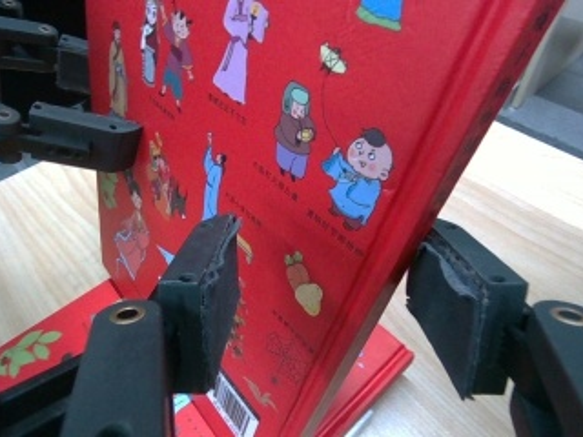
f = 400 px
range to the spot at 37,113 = 14.5cm
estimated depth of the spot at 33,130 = 14.8cm
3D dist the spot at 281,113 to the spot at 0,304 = 30.0cm
